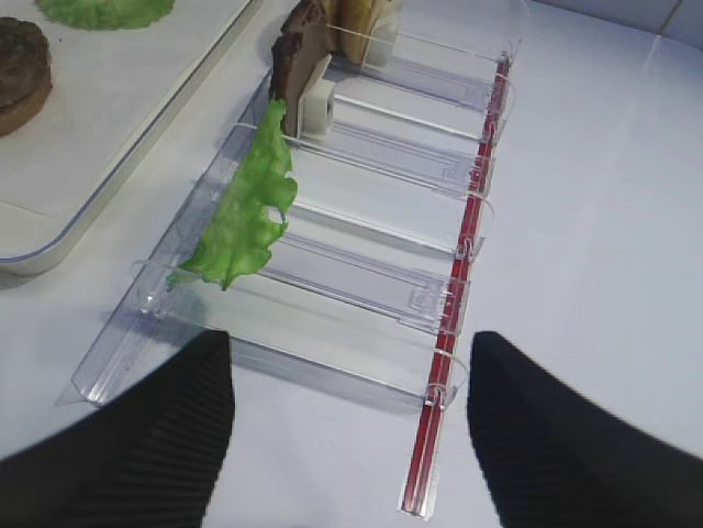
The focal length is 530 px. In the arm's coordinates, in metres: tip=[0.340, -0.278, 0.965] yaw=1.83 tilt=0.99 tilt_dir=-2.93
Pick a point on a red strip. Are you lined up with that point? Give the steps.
Red strip: pixel (413, 505)
Where the gripper would land, going straight down: (324, 498)
Offset right in the picture ≈ 0.044 m
Offset up in the picture ≈ -0.002 m
Picture right, in the arm's axes = (cos(yaw), sin(yaw)) = (cos(1.83), sin(1.83)) = (-0.256, 0.967)
Picture up, in the arm's axes = (-sin(yaw), cos(yaw)) = (-0.967, -0.256)
Move = offset right × picture right + offset up × picture up = 0.044 × (-0.256, 0.967) + (-0.002) × (-0.967, -0.256) = (-0.009, 0.043) m
Goal = tip + move = (0.340, -0.278) + (-0.009, 0.043) = (0.331, -0.235) m
Length of the move = √((-0.009)² + 0.043²) = 0.044 m
Lined up (within 0.02 m)? 0.044 ≥ 0.02, so no
